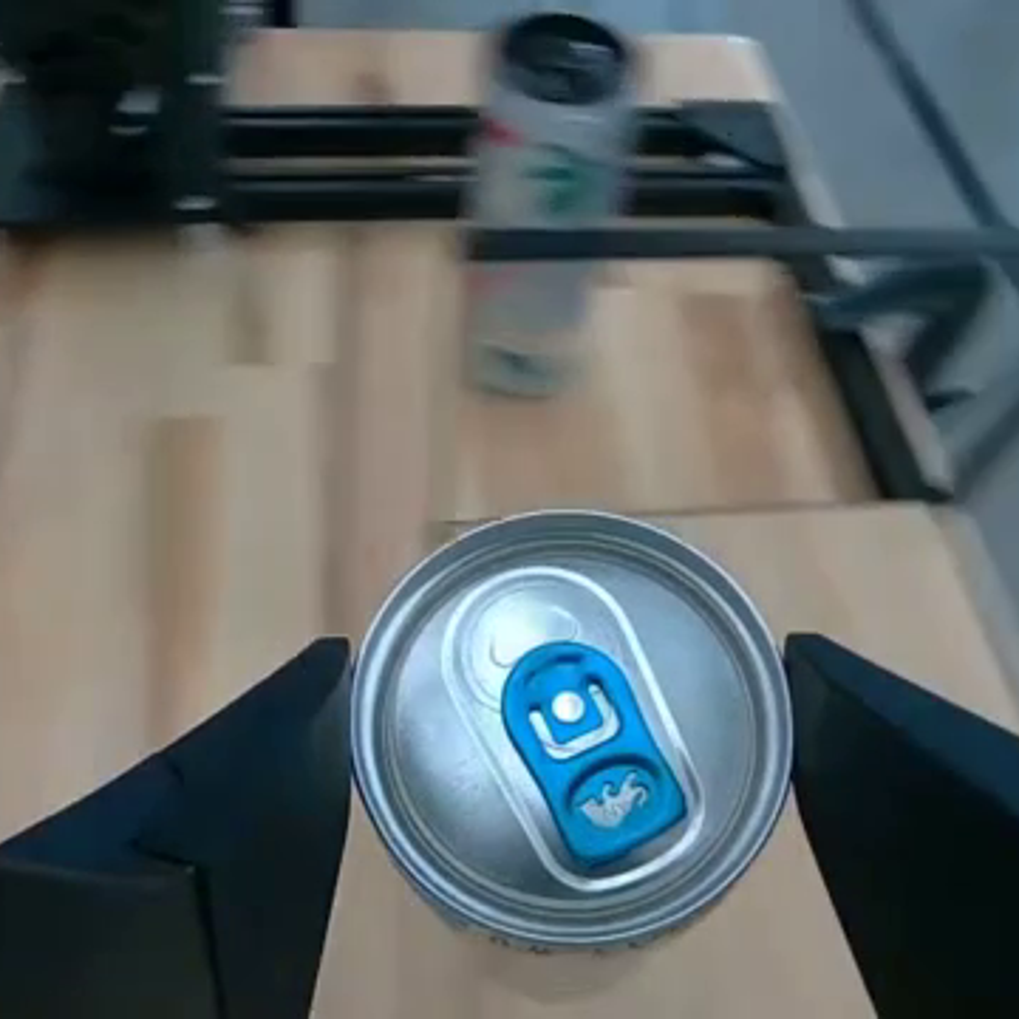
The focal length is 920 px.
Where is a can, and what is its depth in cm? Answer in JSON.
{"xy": [573, 703], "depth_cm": 10.4}
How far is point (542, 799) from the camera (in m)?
0.100
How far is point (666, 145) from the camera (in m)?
0.539
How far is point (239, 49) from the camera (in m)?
0.567
